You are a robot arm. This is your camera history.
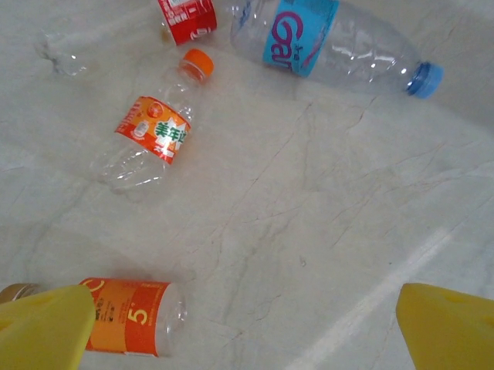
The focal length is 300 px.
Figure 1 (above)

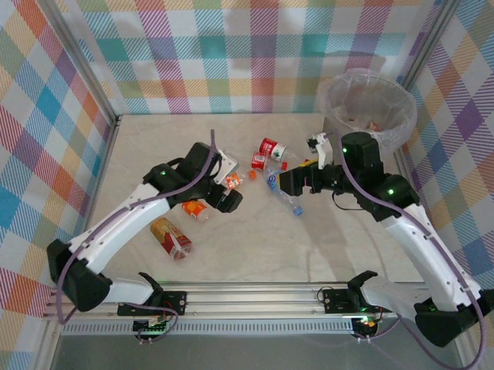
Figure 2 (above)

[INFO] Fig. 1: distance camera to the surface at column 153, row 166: 0.265 metres
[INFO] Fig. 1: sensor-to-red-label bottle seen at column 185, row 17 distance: 0.276 metres
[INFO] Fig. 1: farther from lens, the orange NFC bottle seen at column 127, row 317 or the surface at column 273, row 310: the surface at column 273, row 310
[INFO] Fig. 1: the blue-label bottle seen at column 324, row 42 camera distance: 0.254 metres
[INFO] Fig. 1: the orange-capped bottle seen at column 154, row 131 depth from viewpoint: 0.257 metres
